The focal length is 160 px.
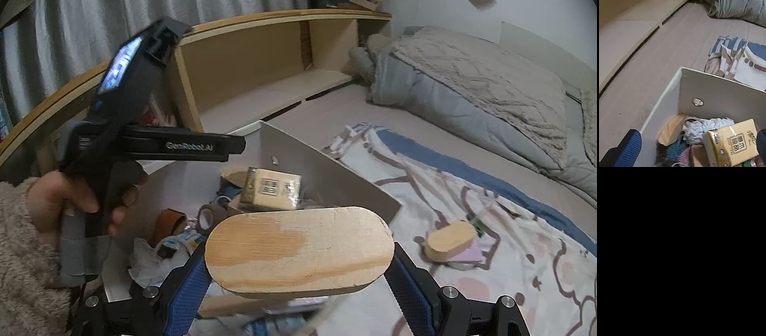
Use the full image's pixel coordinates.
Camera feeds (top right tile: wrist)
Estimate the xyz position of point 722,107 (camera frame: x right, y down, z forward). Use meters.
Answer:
(0.065, 0.038, 0.258)

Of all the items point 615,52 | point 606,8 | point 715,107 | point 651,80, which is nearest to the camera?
point 715,107

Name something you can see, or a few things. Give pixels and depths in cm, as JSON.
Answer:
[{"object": "white box", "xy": [752, 102], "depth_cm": 22.6}, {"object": "yellow tissue pack", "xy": [731, 149], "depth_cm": 18.4}]

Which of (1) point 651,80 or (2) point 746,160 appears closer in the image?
(2) point 746,160

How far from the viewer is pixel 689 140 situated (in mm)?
235

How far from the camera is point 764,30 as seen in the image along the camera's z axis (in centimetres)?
58.4

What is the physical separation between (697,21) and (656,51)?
24.0 cm

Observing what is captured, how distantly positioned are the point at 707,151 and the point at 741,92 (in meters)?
0.095

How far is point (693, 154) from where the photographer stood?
0.215 meters

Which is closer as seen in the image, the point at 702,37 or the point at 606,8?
the point at 702,37

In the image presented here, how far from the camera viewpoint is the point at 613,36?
20.27 inches

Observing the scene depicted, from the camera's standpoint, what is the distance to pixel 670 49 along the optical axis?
48.4 centimetres

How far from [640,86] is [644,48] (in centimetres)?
16.2

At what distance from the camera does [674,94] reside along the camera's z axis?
237 mm

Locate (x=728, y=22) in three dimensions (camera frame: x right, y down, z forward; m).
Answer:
(0.182, -0.250, 0.613)

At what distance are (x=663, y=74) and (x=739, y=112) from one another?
225 millimetres

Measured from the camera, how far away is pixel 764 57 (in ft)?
1.396

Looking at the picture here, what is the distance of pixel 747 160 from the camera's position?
0.195 metres
